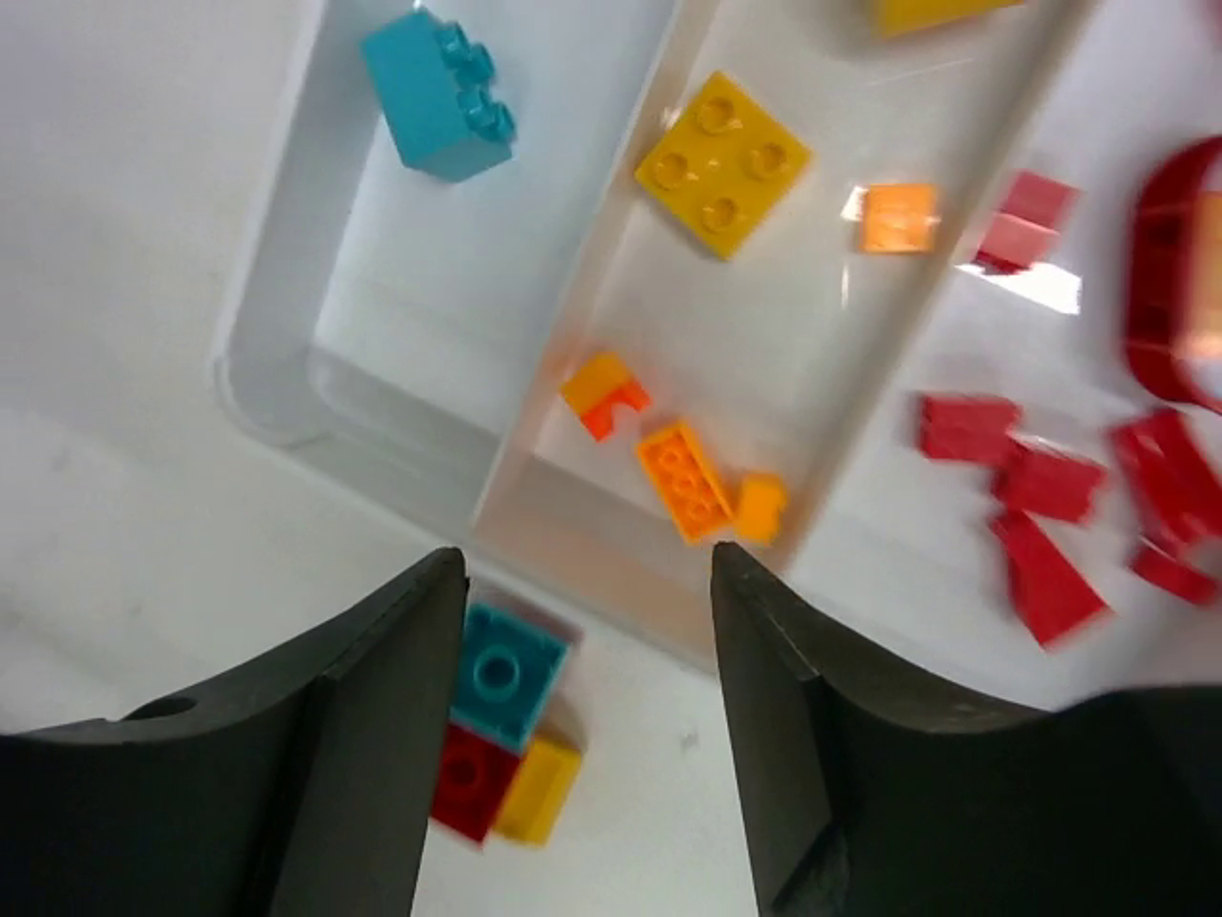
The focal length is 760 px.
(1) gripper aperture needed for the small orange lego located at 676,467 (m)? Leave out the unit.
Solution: 0.017
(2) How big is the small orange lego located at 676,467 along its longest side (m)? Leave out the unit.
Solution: 0.031
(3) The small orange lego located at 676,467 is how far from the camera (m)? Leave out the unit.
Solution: 0.208
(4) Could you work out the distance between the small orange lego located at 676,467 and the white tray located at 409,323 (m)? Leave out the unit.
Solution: 0.092
